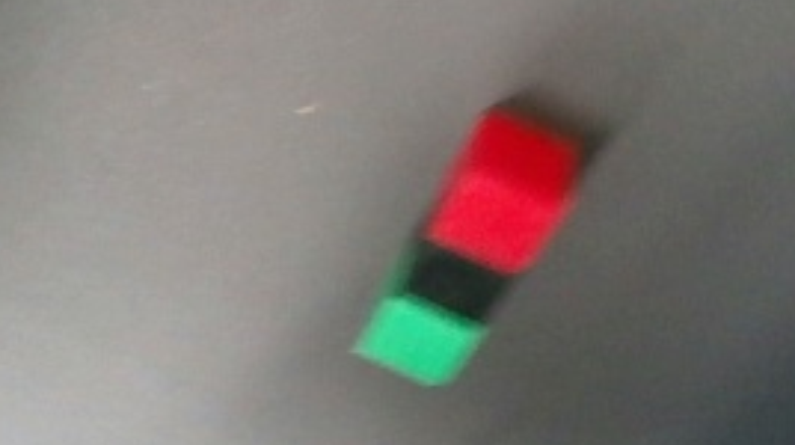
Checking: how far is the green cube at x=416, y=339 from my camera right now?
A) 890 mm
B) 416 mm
B
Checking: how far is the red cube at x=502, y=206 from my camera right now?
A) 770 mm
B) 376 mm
B
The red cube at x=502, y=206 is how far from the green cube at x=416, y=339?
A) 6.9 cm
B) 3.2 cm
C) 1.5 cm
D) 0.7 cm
A
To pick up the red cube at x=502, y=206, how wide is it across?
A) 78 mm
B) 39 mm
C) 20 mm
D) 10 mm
B
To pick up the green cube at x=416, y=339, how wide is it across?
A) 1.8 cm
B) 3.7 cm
B
